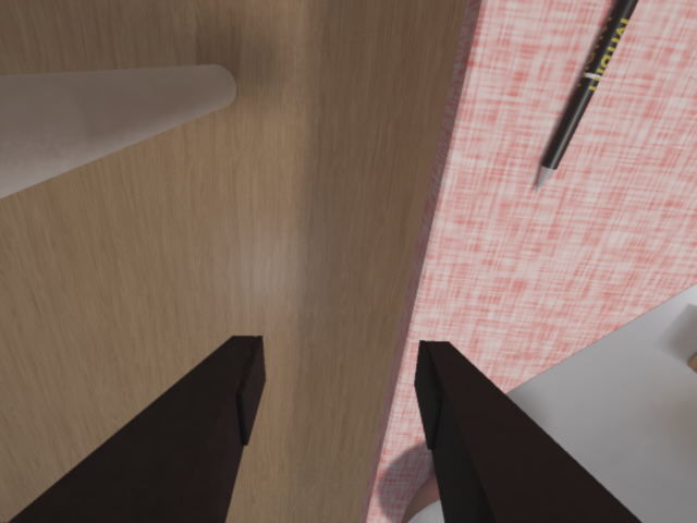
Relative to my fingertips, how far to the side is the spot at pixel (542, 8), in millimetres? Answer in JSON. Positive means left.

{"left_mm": -87}

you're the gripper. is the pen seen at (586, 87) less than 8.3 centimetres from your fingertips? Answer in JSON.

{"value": false}

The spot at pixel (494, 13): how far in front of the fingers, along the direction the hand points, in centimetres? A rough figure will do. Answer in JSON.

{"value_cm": 10}

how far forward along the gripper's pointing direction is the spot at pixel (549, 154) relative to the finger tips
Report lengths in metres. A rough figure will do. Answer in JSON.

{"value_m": 0.10}

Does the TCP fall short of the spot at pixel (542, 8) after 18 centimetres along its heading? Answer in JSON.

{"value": false}

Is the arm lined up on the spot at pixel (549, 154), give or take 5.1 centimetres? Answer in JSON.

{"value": false}

